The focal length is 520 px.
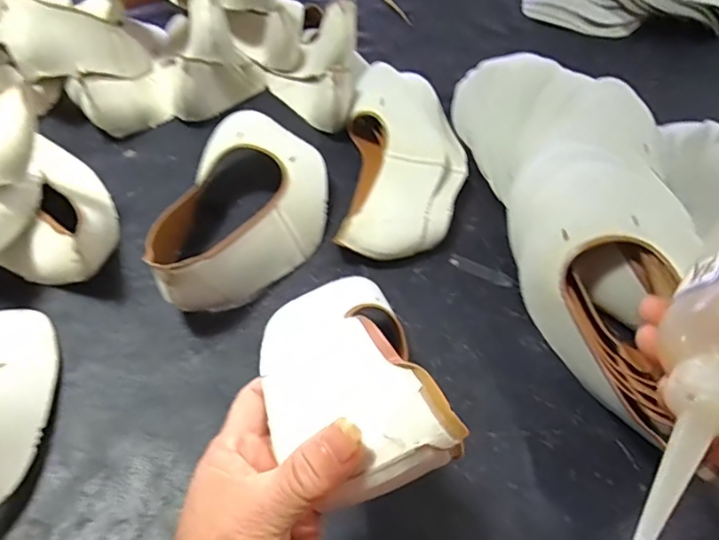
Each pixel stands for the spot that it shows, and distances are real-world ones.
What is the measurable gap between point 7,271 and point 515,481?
46.6 cm

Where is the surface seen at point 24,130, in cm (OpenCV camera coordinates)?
(-26.2, -10.9, 40.3)

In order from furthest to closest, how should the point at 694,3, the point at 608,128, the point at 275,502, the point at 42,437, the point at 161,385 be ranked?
the point at 694,3 > the point at 608,128 > the point at 161,385 > the point at 42,437 > the point at 275,502

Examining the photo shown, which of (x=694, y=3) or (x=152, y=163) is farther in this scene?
(x=694, y=3)

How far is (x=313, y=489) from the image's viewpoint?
18.9 centimetres

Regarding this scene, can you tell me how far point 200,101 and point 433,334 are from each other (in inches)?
14.36

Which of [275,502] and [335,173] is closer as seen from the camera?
[275,502]

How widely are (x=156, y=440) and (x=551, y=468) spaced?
30.5 cm

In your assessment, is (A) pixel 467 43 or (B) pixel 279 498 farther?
(A) pixel 467 43

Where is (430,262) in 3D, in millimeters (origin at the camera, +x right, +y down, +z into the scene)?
(73, -8, 524)

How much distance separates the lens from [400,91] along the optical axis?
22.23 inches

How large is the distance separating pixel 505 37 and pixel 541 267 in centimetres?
46.7

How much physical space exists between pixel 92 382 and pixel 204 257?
0.136 m

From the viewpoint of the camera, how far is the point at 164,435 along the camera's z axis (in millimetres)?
389

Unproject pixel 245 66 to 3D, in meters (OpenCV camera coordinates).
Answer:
(-0.148, -0.264, 0.668)

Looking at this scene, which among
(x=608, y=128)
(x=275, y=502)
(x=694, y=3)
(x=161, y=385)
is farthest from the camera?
(x=694, y=3)

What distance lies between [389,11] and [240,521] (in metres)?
0.784

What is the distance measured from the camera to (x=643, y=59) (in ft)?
2.670

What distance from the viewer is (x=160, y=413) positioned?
400 millimetres

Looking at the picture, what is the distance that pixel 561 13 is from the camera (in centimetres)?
78.2

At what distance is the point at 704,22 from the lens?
75.8 centimetres

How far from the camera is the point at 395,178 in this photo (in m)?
0.528

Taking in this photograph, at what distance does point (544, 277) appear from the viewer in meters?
0.459
